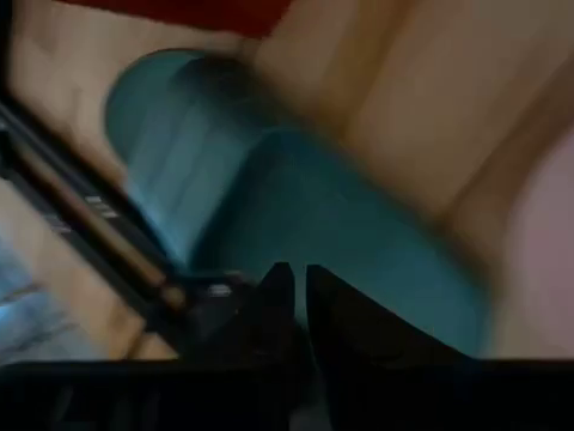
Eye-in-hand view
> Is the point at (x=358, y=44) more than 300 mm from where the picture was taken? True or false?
false
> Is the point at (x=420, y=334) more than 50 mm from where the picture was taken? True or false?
true
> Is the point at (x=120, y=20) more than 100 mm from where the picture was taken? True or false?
true
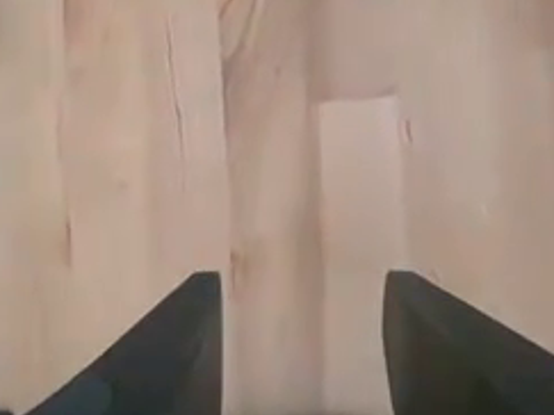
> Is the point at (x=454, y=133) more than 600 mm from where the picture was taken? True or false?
false
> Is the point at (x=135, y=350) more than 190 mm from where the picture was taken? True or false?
false
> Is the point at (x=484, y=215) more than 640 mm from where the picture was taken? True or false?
false
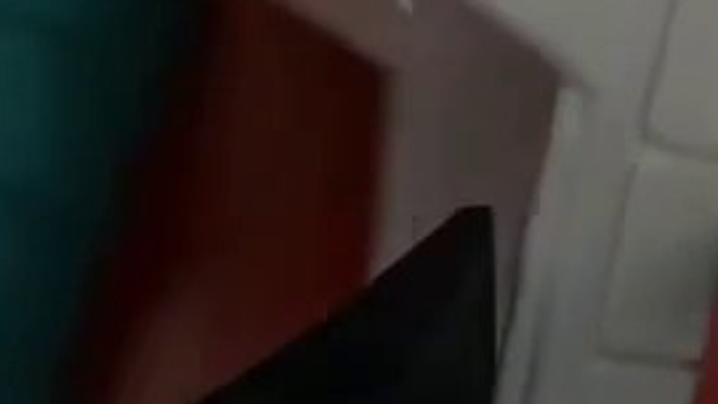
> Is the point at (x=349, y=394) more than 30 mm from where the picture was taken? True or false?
true
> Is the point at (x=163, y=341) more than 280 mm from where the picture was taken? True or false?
false
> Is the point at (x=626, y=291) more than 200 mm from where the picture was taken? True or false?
false
